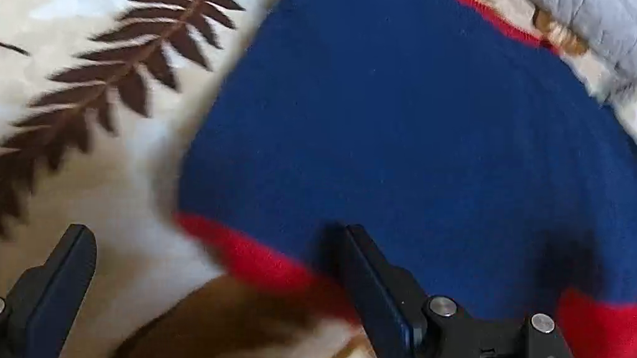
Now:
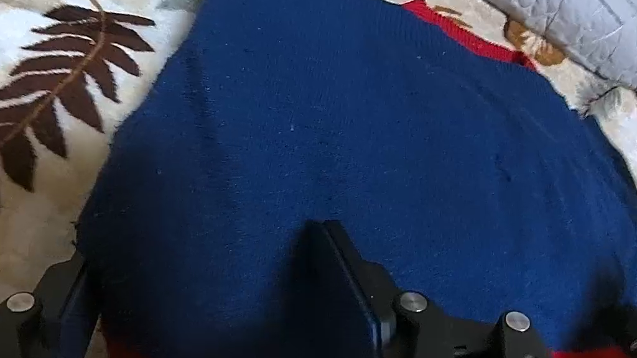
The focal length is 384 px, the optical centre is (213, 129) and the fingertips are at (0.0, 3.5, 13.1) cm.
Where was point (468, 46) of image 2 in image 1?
[501, 31]
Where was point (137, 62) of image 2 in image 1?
[230, 18]
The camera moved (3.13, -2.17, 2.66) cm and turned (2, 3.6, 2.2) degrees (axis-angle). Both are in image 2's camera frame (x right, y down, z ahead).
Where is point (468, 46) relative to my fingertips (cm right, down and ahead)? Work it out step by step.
In image 1: (501, 31)
Lens distortion: too large to triangulate
Depth by eye ≈ 24.3 cm
Right of the camera ≈ 19.6 cm
Down from the camera ≈ -6.4 cm
Offset = (right, down, depth) - fingertips = (19.6, -6.4, 24.3) - (0.0, 3.5, 13.1) = (19.6, -9.9, 11.2) cm
Between the fingers? no
